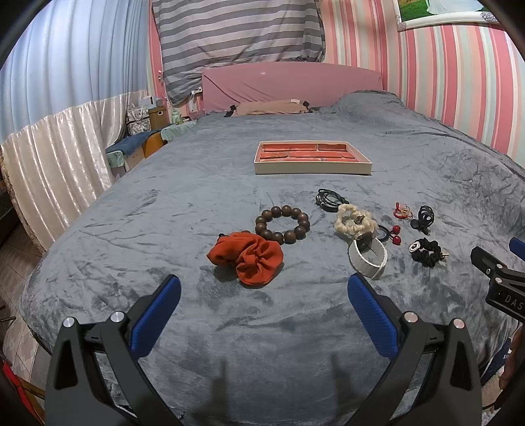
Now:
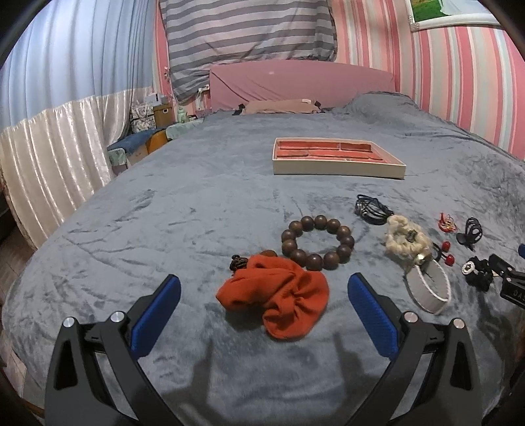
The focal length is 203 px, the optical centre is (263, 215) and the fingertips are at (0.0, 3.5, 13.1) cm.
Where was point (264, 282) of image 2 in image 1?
[235, 243]
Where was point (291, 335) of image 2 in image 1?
[255, 281]
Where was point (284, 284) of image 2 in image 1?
[248, 245]
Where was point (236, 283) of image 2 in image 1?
[218, 245]
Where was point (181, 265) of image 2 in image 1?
[183, 243]
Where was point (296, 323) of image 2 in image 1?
[258, 274]
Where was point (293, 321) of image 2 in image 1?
[256, 272]
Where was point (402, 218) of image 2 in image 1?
[352, 206]
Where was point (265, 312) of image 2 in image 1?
[237, 265]
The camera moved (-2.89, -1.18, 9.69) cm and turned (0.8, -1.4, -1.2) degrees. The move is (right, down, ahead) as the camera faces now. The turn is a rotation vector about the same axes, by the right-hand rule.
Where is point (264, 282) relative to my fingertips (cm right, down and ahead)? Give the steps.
In image 1: (235, 243)
Lens distortion: small
Corrected for the turn = (235, 243) rotated by (-0.8, 1.4, 1.2) degrees = (239, 245)
Parallax in y = 245 − 282 = -37 px
Pixels from centre = 245 − 215 = 30 px
Depth = (focal length × move down − pixels from centre × move ahead) / parallax = (203 × (-1.18) − 30 × 9.69) / (-37) = (-239.54 − 290.7) / (-37) = -530.24 / (-37) = 14.3 cm
Right of the camera ≈ 0.0 cm
Down from the camera ≈ 4.9 cm
From the fingertips = (right, down, depth) − fingertips = (0.0, 4.9, 14.3) − (0.0, 3.5, 13.1) = (0.0, 1.4, 1.2) cm
Would closing now pinch that exact spot? maybe
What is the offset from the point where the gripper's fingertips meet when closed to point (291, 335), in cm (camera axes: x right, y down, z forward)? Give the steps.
In image 1: (255, 281)
Lens distortion: too large to triangulate
Estimated depth ≈ 14.3 cm
Right of the camera ≈ 2.3 cm
Down from the camera ≈ 9.8 cm
From the fingertips = (right, down, depth) − fingertips = (2.3, 9.8, 14.3) − (0.0, 3.5, 13.1) = (2.3, 6.3, 1.2) cm
Would closing now pinch that exact spot? no
